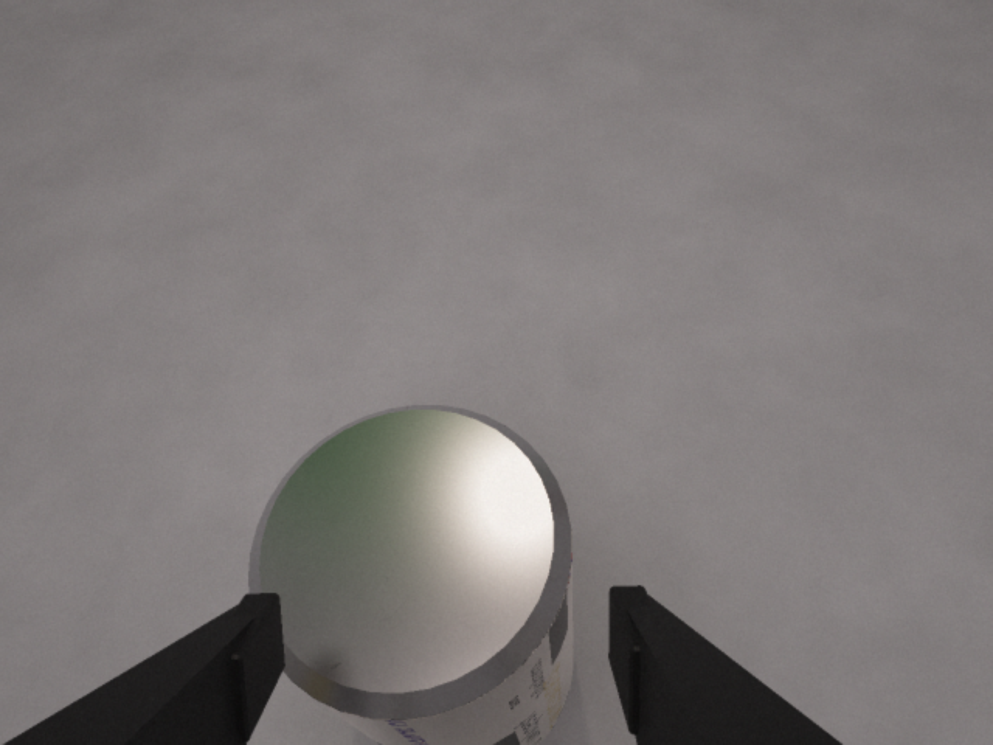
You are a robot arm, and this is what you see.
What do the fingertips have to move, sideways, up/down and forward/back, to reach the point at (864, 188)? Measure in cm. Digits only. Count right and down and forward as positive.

(+19.8, -9.7, +25.1)

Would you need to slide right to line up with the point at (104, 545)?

No.

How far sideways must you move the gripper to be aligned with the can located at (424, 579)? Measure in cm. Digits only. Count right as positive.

-0.6

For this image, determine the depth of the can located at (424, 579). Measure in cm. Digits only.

15.4

